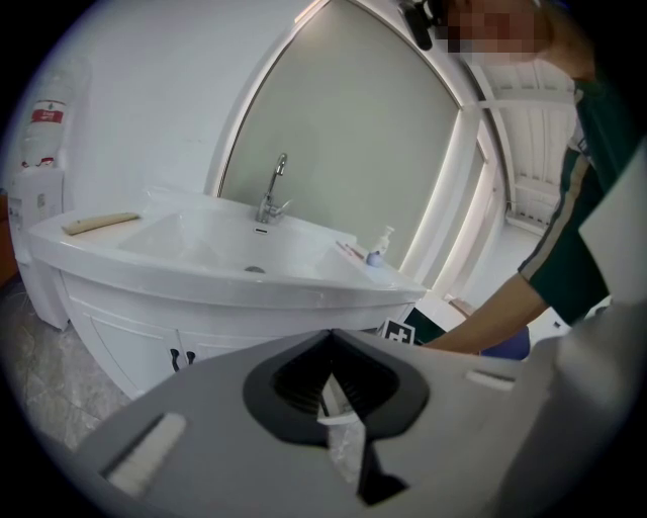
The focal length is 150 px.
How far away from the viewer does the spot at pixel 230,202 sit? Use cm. 52.2 centimetres
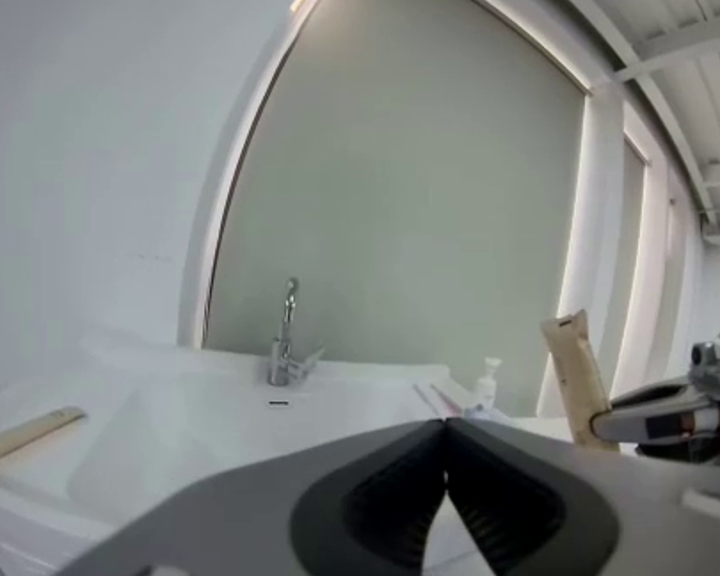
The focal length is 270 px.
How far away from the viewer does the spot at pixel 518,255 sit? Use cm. 103.4 centimetres
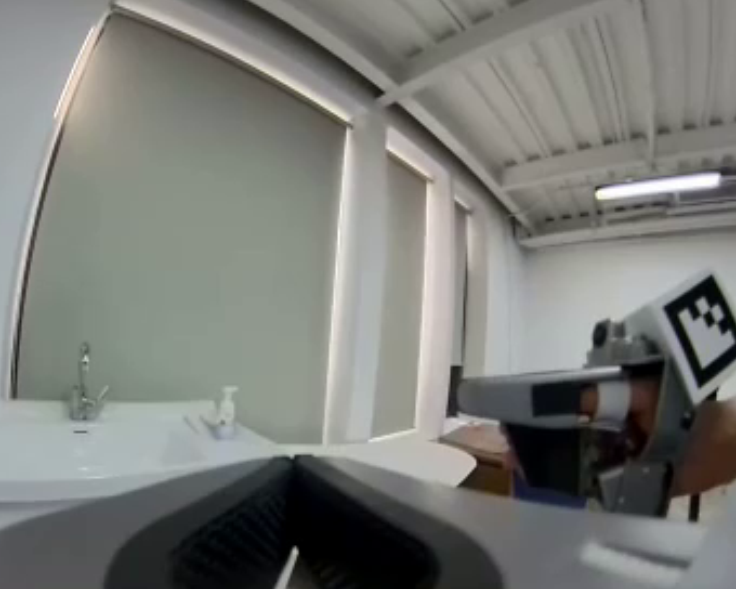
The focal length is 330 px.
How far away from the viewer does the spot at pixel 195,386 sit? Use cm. 121.7 centimetres
